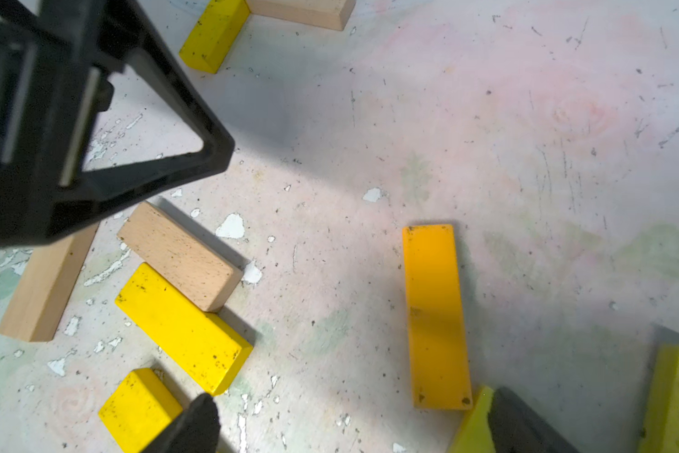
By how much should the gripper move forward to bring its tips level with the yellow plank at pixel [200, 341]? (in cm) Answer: 7.1
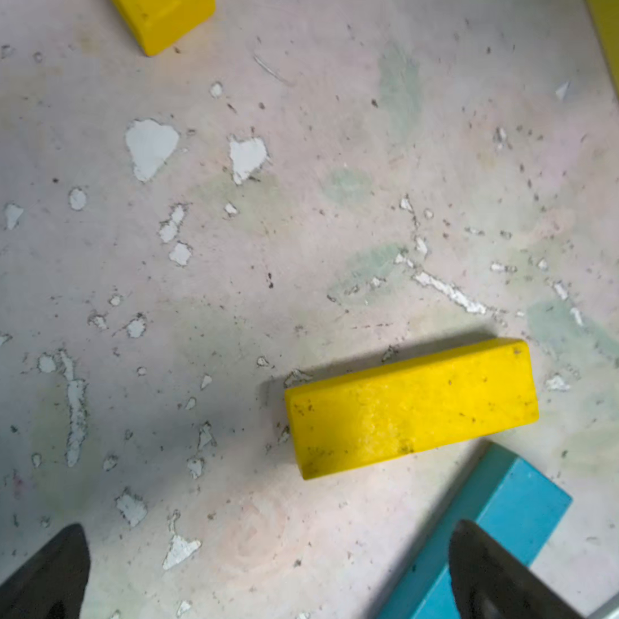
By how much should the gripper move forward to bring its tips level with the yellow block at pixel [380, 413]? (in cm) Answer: 4.2
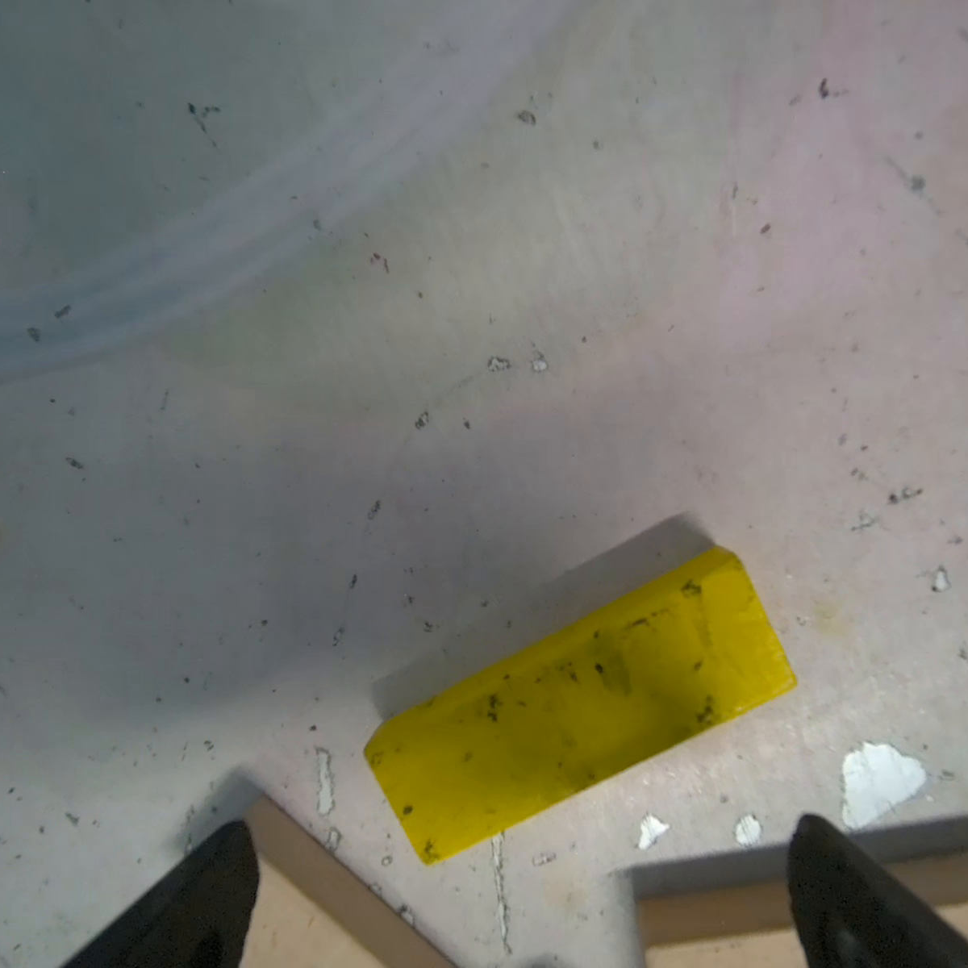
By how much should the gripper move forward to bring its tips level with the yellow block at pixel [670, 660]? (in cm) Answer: 2.7
